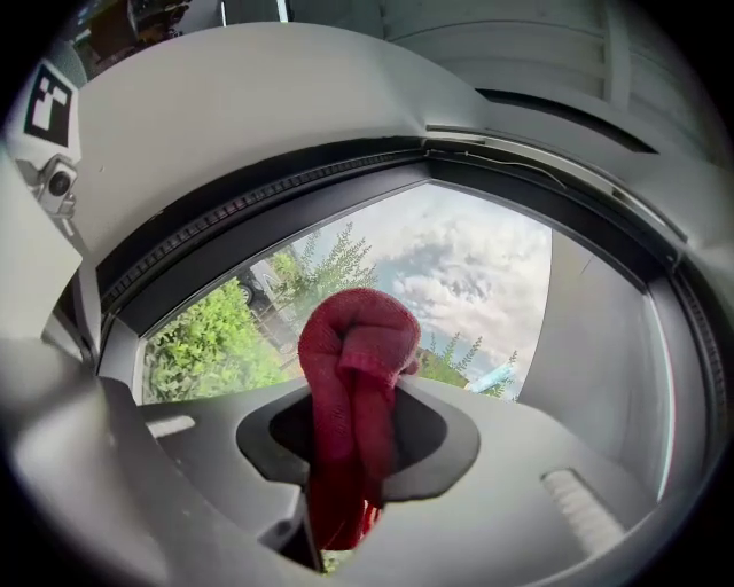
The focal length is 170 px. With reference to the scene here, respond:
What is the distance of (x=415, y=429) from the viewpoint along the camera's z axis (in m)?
0.068

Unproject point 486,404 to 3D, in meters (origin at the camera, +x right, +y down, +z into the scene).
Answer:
(0.053, 0.050, 0.060)

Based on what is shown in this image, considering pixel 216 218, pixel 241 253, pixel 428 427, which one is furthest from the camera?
pixel 241 253

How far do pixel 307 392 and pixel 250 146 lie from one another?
1.061 ft

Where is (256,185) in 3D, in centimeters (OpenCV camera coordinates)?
(-17.1, -16.5, 21.7)

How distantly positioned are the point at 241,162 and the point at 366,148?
9.85 inches

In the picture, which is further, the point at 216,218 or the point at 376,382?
the point at 216,218

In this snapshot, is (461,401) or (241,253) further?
(241,253)

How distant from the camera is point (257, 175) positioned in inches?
8.40

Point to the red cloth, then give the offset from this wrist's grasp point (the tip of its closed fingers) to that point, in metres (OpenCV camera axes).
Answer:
(352, 378), offset (0.000, -0.012, -0.030)

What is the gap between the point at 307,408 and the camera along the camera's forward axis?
0.072 metres

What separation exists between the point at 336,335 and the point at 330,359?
1.2 centimetres

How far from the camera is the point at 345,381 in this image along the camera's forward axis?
75mm

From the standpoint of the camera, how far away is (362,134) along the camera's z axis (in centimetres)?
29.1

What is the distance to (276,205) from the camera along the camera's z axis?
0.760 feet

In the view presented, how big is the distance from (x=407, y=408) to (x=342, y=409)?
0.031 m

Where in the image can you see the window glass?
(482,274)

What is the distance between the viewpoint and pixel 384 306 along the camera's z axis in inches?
3.32

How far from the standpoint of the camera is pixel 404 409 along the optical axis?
0.243 ft
